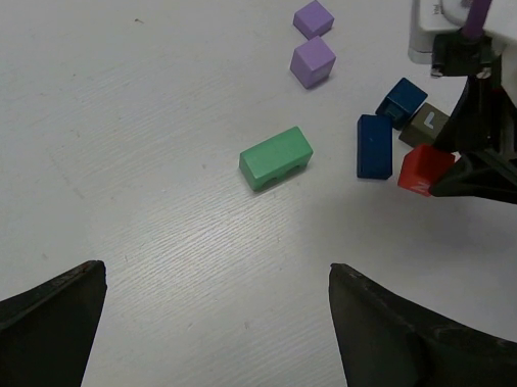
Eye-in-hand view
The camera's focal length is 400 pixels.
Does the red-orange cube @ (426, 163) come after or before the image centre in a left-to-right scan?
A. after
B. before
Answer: A.
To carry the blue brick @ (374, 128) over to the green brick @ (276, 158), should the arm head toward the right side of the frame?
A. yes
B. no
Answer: B.
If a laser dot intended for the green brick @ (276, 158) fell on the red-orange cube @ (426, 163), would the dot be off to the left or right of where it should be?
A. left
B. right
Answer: B.
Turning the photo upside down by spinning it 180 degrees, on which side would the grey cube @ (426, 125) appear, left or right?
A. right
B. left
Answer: B.
